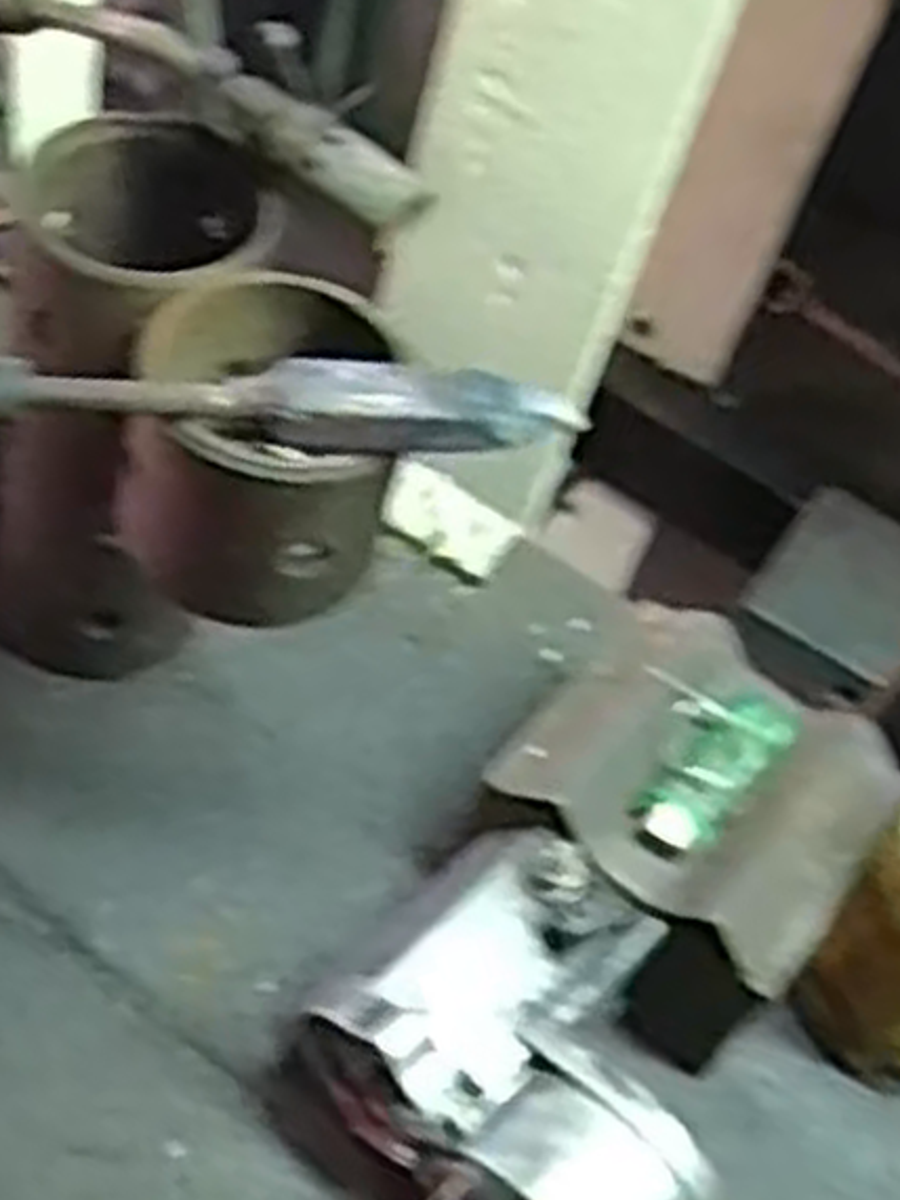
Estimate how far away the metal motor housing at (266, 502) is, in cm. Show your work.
Opposite edges: (254, 271), (254, 630)
Physical size ≈ 11.7 cm
Size in the image = 630 − 271 = 359 px
Focal length ≈ 1660 px
Depth = focal length × physical size ÷ size in the image = 1660 × 11.7 ÷ 359 = 54.1 cm
